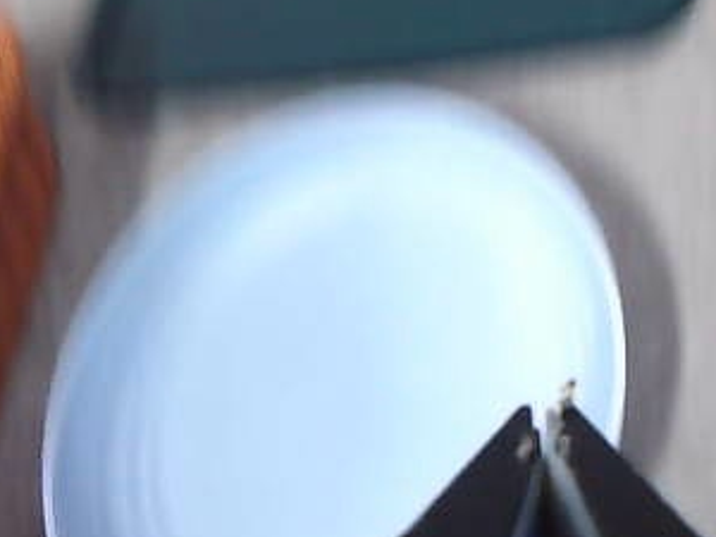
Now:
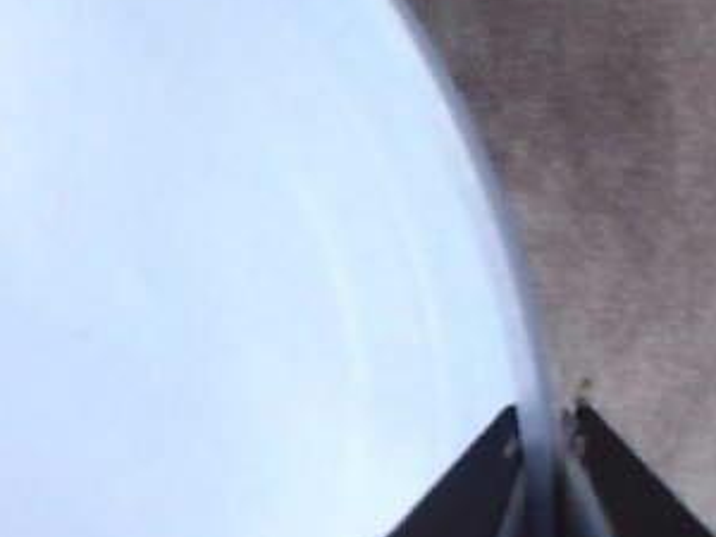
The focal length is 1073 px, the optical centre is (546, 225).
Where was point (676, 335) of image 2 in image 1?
hidden
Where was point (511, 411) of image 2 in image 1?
on the gripper
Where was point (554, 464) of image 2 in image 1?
on the gripper
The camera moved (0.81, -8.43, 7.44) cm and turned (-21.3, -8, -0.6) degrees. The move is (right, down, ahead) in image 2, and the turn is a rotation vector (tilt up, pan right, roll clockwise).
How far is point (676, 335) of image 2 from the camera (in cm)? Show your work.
In image 1: hidden, so can't triangulate
Estimated depth ≈ 24.6 cm
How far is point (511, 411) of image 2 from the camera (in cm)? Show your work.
In image 1: it moves with the camera, so can't triangulate
Estimated depth ≈ 12.5 cm
